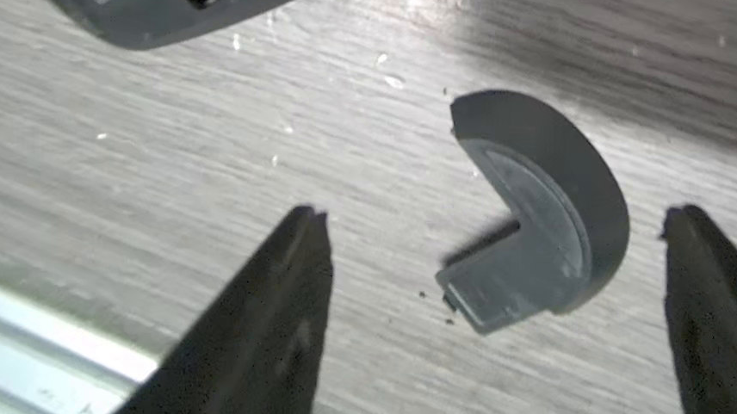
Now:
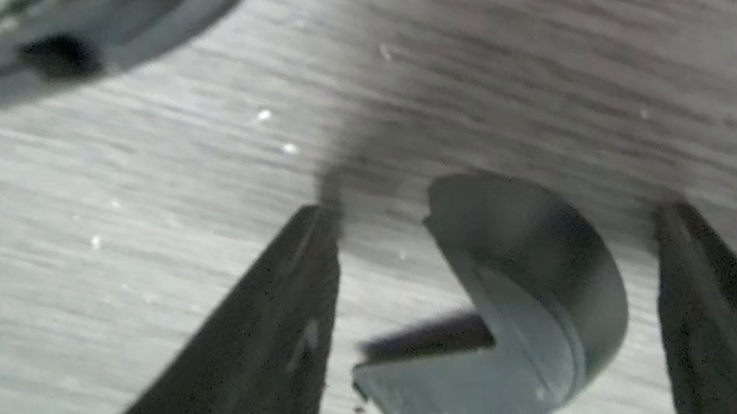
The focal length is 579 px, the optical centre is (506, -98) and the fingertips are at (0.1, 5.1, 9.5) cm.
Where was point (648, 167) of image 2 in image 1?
[644, 96]
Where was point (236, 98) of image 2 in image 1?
[365, 45]
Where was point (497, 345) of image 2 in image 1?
[522, 229]
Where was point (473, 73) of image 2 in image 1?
[514, 22]
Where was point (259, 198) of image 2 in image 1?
[378, 124]
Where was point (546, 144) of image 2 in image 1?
[568, 77]
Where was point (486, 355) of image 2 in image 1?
[517, 238]
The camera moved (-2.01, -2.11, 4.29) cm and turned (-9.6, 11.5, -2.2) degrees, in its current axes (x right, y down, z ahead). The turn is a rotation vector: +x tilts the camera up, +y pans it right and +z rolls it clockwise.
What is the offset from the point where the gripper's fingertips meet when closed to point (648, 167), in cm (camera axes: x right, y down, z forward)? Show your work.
Same point in image 1: (644, 96)
Lens distortion: small
With the camera's turn undone = (644, 96) rotated by (9.6, -11.5, 2.2) degrees = (517, -8)
Shift in y = -8 - 167 = -175 px
Pixels from centre = -8 - (-98) = 90 px
Depth = (focal length × move down - pixels from centre × move ahead) / shift = (579 × (-2.11) - 90 × 4.29) / (-175) = (-1221.69 - 386.1) / (-175) = -1607.79 / (-175) = 9.2 cm
Right of the camera ≈ 2.3 cm
Down from the camera ≈ 3.9 cm
Offset = (right, down, depth) - fingertips = (2.3, 3.9, 9.2) - (0.1, 5.1, 9.5) = (2.2, -1.2, -0.3) cm
Between the fingers? maybe
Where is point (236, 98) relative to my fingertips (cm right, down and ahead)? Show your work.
Same point in image 1: (365, 45)
Lens distortion: small
With the camera's turn undone = (365, 45) rotated by (9.6, -11.5, 2.2) degrees = (235, -56)
Shift in y = -56 - 98 = -154 px
Pixels from centre = -56 - (-98) = 42 px
Depth = (focal length × move down - pixels from centre × move ahead) / shift = (579 × (-2.11) - 42 × 4.29) / (-154) = (-1221.69 - 180.18) / (-154) = -1401.87 / (-154) = 9.1 cm
Right of the camera ≈ -4.2 cm
Down from the camera ≈ 2.9 cm
Offset = (right, down, depth) - fingertips = (-4.2, 2.9, 9.1) - (0.1, 5.1, 9.5) = (-4.3, -2.2, -0.4) cm
Between the fingers? no
